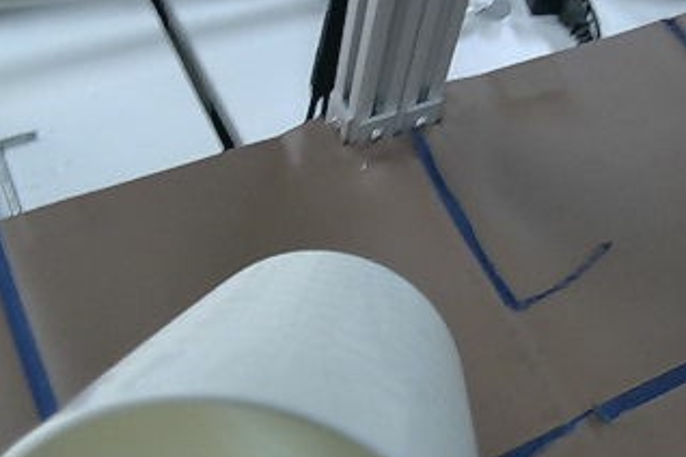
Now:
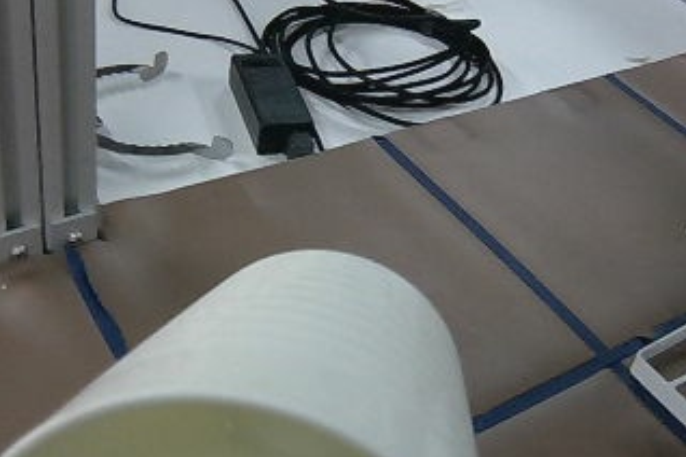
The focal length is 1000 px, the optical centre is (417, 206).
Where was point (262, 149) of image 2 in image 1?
[536, 10]
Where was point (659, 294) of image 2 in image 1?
out of view
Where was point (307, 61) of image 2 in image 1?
out of view
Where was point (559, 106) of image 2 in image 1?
out of view
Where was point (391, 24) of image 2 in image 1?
out of view
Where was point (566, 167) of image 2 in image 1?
out of view
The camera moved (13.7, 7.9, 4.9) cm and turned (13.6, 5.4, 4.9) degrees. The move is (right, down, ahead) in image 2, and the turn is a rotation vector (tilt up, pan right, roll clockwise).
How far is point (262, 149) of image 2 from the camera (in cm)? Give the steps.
In image 1: (536, 10)
Lens distortion: small
Without the rotation = (536, 10) rotated by (-13.6, -5.4, -4.9) degrees = (433, 245)
Disparity in x = 433 - 262 = 171 px
Pixels from centre = 433 - 417 = 16 px
Depth = (focal length * move right - pixels from centre * move ahead) / disparity = (1000 * 13.7 - 16 * 4.9) / 171 = (13700 - 78.4) / 171 = 13621.6 / 171 = 79.7 cm
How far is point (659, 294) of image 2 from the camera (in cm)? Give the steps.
In image 1: out of view, so can't triangulate
Depth by eye ≈ 63.7 cm
